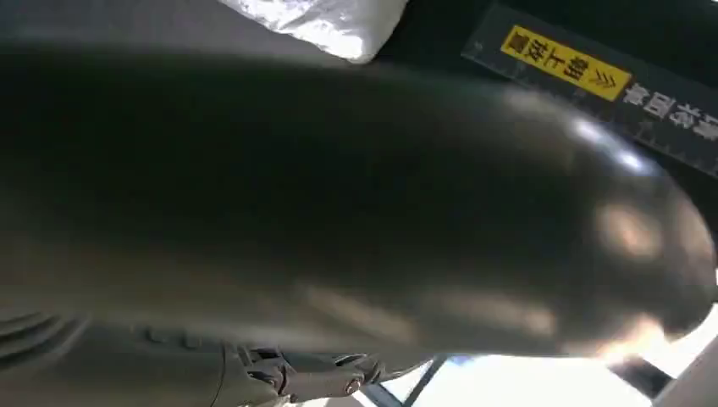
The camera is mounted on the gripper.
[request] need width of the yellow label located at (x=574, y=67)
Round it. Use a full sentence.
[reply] Measured across, the yellow label located at (x=574, y=67) comes to 1in.
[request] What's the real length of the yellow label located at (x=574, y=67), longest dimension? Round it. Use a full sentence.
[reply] Tip to tip, the yellow label located at (x=574, y=67) measures about 4in.
